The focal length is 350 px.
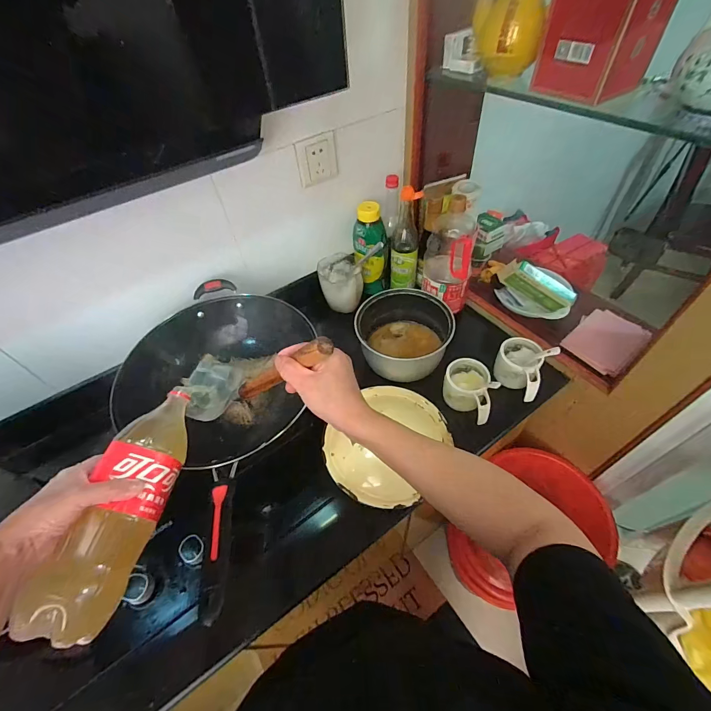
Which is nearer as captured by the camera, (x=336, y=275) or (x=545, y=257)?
(x=336, y=275)

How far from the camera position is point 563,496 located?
0.844 metres

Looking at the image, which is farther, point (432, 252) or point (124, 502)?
point (432, 252)

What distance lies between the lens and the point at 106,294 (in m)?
0.679

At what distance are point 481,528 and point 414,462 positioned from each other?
0.086 metres

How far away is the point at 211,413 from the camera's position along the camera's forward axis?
0.532 m

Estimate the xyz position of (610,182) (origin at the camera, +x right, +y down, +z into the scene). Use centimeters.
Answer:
(113.7, -77.1, 154.1)

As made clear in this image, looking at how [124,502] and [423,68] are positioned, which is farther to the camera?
[423,68]

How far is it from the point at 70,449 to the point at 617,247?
2.186 metres

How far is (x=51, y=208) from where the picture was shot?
0.464 m

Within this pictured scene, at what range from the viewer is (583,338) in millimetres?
714

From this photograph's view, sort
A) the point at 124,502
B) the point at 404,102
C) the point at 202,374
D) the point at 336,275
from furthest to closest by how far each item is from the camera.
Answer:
the point at 336,275 > the point at 404,102 > the point at 202,374 > the point at 124,502

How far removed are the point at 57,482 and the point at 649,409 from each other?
89.7 cm

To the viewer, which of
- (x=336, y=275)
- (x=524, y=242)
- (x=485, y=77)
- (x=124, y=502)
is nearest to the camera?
(x=124, y=502)

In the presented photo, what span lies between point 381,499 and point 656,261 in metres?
1.657

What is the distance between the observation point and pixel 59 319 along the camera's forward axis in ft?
2.151

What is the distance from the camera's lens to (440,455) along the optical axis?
1.170ft

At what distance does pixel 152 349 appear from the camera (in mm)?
616

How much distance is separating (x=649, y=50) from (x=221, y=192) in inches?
26.85

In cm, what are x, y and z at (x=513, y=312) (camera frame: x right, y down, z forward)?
(39.3, -10.7, 86.2)

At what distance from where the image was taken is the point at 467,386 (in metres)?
0.712

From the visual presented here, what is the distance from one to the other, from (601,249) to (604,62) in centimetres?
65.5

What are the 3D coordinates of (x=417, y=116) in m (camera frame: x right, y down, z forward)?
(0.133, -0.510, 0.737)
